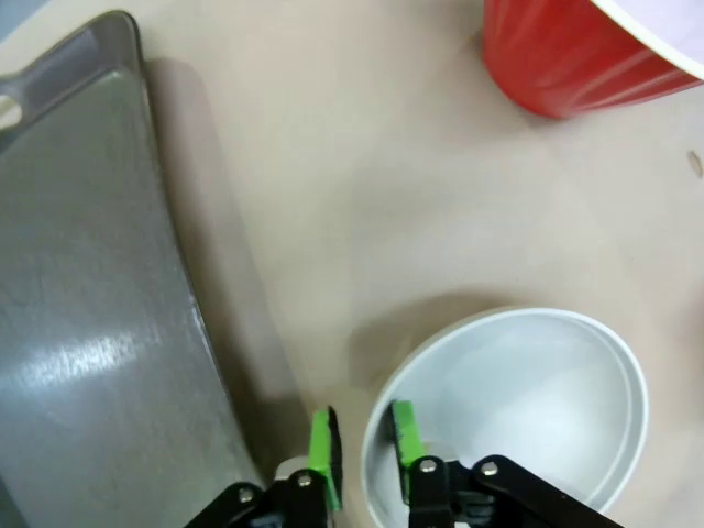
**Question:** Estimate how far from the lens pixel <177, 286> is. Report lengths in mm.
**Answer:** Estimated at 166 millimetres.

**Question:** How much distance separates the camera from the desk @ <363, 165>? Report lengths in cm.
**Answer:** Depth: 15.9 centimetres.

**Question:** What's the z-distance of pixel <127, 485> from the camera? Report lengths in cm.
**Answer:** Around 18.4 centimetres.

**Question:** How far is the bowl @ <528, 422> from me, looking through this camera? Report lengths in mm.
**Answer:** I'd say 148 millimetres.

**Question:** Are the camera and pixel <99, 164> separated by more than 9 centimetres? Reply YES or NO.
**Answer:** YES

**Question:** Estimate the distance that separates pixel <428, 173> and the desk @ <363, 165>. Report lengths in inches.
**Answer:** Straight line: 1.1 inches.

